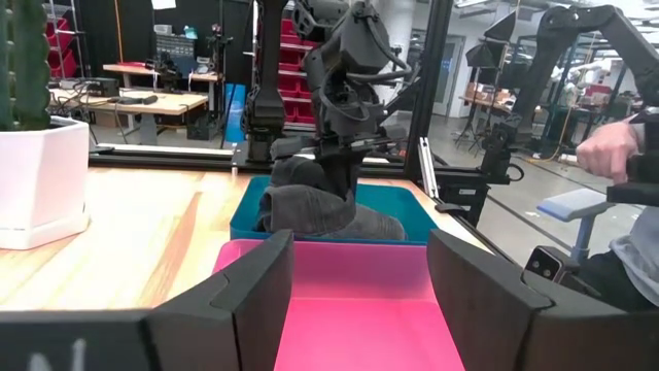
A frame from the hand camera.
How far is the hat at column 309, row 201 beyond where the jaws currently end, along the gripper axis in centimeters?

Approx. 25.1 cm.

If the gripper moves 40 cm in the direction it points, is it still short of the bins at column 360, row 273, or not?

Nope

Measure the sideways offset of the hat at column 309, row 201 from the jaws. Give it in centimeters.

About 3.7 cm left, I think.

Robot, how far up or down in your own frame do you need to shift to line up with the bins at column 360, row 273 in centimeters?

It's 16.4 cm down.

